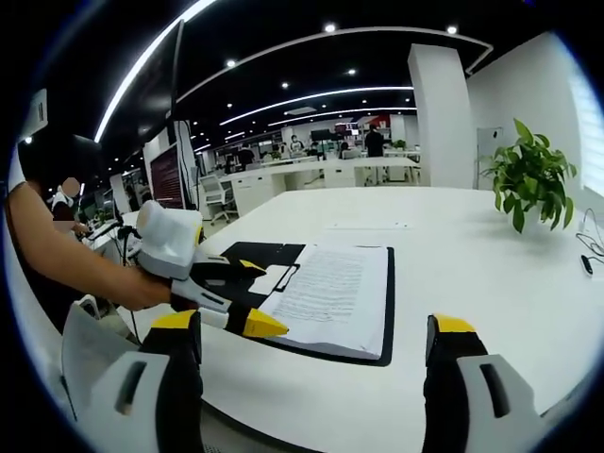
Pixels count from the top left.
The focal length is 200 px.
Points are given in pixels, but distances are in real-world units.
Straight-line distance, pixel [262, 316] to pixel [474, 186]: 326 centimeters.
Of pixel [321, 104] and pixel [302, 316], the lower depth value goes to pixel [302, 316].
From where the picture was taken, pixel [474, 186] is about 216 centimeters away.
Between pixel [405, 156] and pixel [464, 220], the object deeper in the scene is pixel [405, 156].
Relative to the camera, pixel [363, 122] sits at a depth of 579 centimeters.
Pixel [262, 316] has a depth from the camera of 19 centimeters.
